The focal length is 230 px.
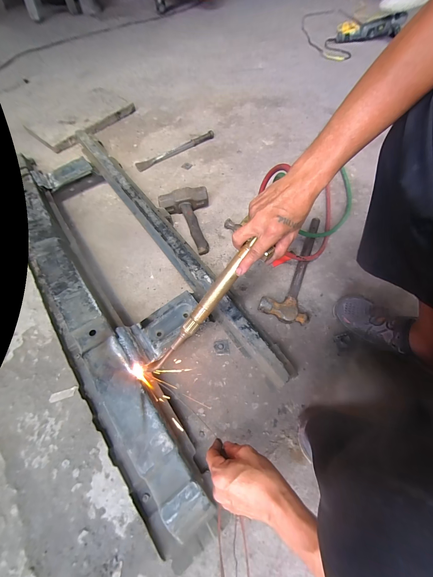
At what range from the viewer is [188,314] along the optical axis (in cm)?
52.8

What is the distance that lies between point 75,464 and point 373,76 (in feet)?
2.513

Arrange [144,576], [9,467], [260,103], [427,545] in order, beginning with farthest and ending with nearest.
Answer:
[260,103], [9,467], [144,576], [427,545]

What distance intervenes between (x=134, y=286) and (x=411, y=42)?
640 mm

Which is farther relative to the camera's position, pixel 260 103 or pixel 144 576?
pixel 260 103

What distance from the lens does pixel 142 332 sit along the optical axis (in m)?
0.499

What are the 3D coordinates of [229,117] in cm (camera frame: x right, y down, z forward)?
(5.9, -78.4, 106.0)

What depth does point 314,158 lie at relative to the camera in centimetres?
31.2

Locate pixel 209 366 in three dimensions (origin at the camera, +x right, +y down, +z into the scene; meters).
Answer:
(-0.016, 0.178, 0.530)

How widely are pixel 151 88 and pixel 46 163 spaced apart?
27.43 inches

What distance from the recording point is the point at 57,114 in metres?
1.058

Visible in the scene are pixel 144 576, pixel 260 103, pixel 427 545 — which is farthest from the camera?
pixel 260 103

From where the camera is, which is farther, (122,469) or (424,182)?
(122,469)

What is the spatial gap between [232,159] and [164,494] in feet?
3.296

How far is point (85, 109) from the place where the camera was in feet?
3.510

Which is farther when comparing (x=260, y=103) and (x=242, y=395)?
(x=260, y=103)

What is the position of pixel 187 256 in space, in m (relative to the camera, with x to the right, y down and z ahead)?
(-0.075, -0.081, 0.585)

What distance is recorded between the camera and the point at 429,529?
76mm

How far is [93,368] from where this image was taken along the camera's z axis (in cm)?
43.6

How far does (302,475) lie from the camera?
41.5cm

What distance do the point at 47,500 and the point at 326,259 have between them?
820mm

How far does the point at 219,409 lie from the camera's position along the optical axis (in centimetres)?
48.8

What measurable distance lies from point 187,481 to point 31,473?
12.60 inches
